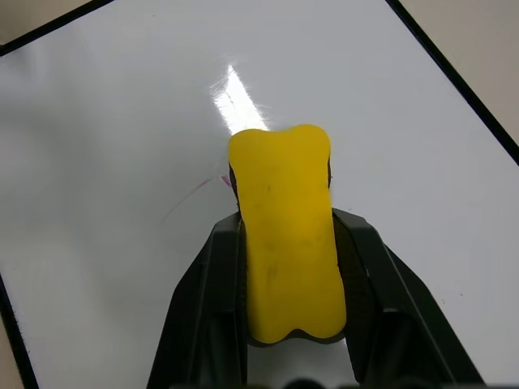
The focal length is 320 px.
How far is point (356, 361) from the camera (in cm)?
7.2
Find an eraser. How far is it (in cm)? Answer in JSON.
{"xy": [285, 235], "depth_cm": 8.4}
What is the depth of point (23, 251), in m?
0.122
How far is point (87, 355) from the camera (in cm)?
11.4
